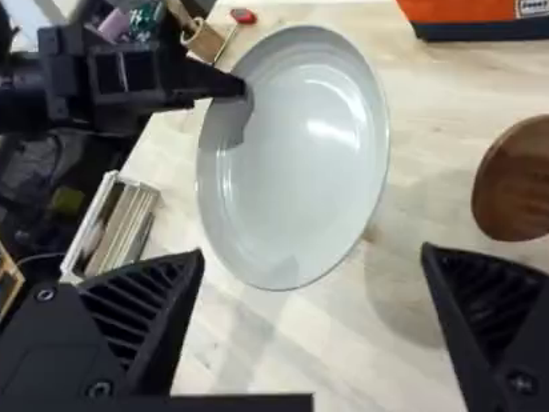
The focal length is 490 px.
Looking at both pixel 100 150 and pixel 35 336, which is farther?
pixel 100 150

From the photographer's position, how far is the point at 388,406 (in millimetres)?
452

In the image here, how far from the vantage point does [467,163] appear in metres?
0.497

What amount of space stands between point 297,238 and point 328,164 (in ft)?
0.169

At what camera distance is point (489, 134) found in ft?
1.618

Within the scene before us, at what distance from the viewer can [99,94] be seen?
13.10 inches

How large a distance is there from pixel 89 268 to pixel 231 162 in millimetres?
560

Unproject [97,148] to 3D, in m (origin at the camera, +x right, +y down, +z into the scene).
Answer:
(-0.952, -0.311, 2.712)

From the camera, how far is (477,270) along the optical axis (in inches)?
6.03

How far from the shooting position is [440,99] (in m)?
0.551

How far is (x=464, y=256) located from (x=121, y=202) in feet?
2.562

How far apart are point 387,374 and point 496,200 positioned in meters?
0.273

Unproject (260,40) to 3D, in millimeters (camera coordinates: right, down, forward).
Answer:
(-10, -118, 350)

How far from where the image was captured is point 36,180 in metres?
3.507

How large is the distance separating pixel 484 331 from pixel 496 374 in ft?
0.064

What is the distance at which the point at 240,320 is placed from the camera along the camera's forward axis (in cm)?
62.1

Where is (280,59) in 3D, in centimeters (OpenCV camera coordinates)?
(0.5, -10.5, 34.9)

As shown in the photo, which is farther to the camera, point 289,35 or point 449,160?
point 449,160

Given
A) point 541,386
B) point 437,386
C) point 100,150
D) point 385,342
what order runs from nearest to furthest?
point 541,386 < point 437,386 < point 385,342 < point 100,150

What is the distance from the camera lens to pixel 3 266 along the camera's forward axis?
144.3 centimetres

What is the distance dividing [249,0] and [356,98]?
716 millimetres

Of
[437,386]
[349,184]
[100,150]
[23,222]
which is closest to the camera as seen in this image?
[349,184]
